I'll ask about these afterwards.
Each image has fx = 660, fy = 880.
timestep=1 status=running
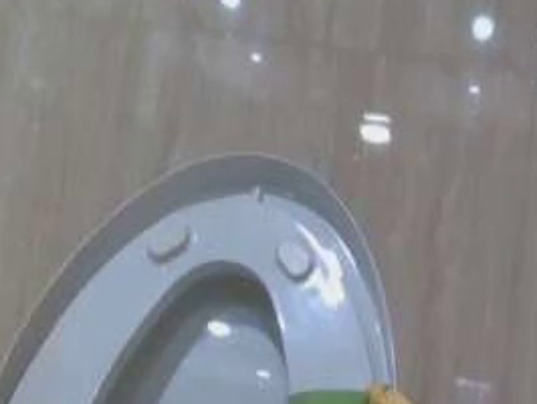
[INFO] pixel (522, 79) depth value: 80.5 centimetres
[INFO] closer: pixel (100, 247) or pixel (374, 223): pixel (100, 247)
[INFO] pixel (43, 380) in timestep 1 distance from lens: 62.3 centimetres
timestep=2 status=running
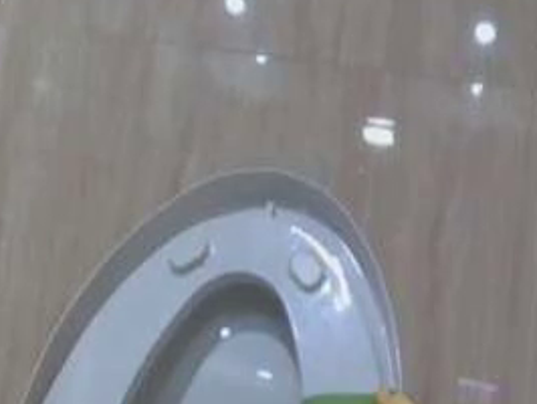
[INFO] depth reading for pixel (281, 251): 67.2 centimetres
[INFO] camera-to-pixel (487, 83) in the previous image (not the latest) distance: 82.0 centimetres
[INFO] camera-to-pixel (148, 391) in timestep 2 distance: 65.0 centimetres
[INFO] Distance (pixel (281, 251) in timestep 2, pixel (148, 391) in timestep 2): 16.4 centimetres
